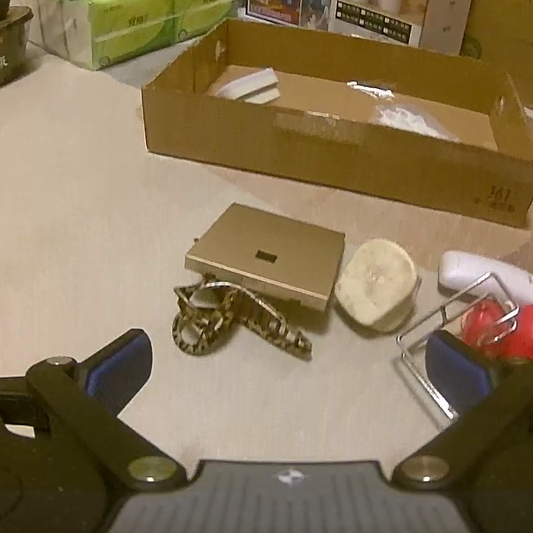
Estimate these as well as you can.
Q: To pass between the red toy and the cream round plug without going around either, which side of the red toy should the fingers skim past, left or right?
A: left
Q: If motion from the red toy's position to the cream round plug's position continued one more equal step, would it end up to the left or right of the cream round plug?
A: left
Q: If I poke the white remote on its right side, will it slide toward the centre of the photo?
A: yes
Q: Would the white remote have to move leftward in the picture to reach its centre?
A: yes
